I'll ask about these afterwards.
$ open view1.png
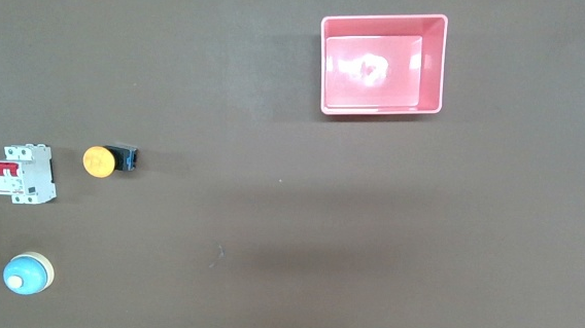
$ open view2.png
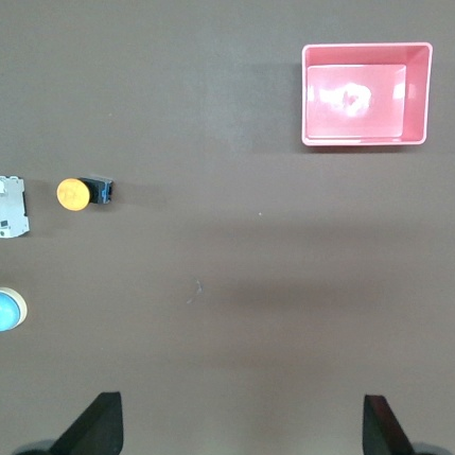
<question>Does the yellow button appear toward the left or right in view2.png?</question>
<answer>left</answer>
